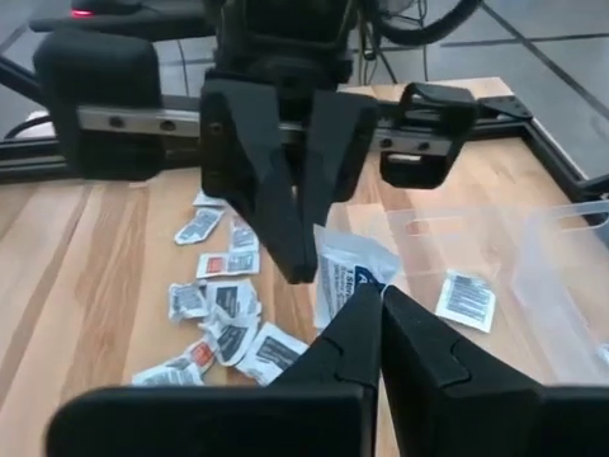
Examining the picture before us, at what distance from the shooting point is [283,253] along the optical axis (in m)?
0.141

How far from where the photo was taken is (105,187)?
21.41 inches

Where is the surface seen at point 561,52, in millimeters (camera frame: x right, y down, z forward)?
(1775, -1216, 2689)

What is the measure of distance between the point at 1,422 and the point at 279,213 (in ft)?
1.108

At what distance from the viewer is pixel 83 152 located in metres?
0.188

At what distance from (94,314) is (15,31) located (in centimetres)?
355.0

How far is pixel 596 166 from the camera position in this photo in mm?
1842

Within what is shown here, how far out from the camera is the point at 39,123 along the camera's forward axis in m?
0.616

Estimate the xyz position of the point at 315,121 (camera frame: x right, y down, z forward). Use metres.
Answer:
(0.005, -0.043, 0.167)

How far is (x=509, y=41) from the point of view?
2864 millimetres

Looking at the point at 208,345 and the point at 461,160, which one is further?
the point at 461,160

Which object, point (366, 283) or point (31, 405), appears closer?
point (366, 283)

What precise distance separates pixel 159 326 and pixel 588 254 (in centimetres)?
43.5

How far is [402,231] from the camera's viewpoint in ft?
1.479

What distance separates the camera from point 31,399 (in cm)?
35.2

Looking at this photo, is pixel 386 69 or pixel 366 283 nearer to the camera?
pixel 366 283

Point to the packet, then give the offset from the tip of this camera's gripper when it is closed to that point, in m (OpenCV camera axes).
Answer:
(345, 269), offset (-0.008, -0.007, 0.011)

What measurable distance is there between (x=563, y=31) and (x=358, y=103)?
11.971ft
